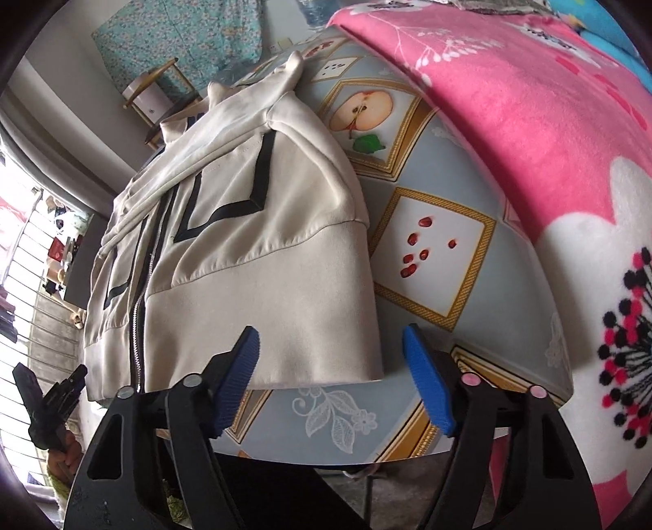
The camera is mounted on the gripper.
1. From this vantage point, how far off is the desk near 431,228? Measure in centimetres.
13.6 centimetres.
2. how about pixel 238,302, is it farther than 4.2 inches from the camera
Yes.
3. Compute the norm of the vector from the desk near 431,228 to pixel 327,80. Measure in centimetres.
25.3 centimetres.
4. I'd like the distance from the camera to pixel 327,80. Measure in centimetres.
25.2 centimetres.
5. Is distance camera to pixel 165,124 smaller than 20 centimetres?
No.
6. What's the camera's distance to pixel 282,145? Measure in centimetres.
20.9 centimetres.
